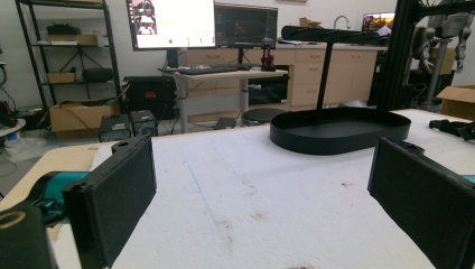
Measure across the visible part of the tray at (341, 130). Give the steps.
True size ~ 25.9 cm
Edges: (270, 136), (409, 125)
Apparent size = sqrt((409 - 270)**2 + (136 - 125)**2) = 139 px
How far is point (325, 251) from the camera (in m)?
0.203
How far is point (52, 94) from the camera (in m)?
2.629
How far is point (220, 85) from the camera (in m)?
2.670
